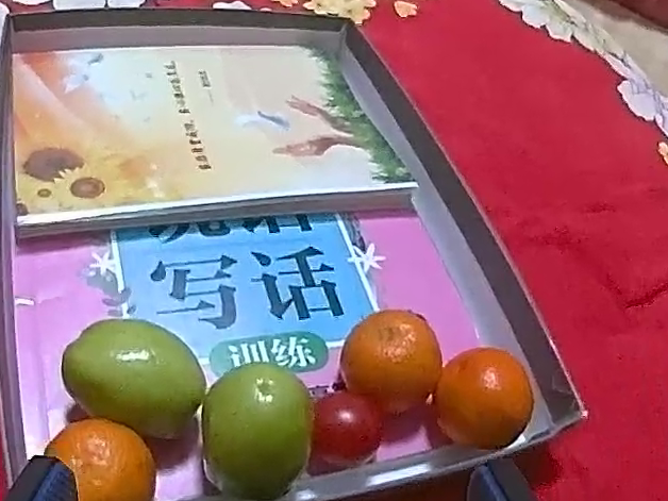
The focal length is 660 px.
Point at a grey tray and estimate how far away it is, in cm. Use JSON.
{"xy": [483, 274], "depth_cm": 31.2}
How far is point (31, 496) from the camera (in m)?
0.099
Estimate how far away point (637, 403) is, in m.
0.297
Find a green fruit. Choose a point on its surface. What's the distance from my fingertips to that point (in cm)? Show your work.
Where the fingertips would meet: pixel (277, 466), depth ≈ 13.1 cm
Green fruit: pixel (259, 414), depth ≈ 20.2 cm
Ahead = object depth − fingertip depth = 20.2 − 13.1 = 7.1 cm
Right of the fingertips ≈ -0.6 cm
Down from the fingertips ≈ 0.2 cm
Distance = √(ahead² + right² + down²) = √(7.1² + (-0.6)² + 0.2²) = 7.1 cm
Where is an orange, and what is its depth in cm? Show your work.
Location: (388, 362)
Opposite edges: (351, 333), (436, 385)
Apparent span = √((436 − 351)² + (385 − 333)²) = 100 px
True span ≈ 3.9 cm
Distance from the camera = focal length × true span / apparent span = 660 × 3.9 / 100 = 25.7 cm
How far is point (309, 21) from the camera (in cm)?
40.5
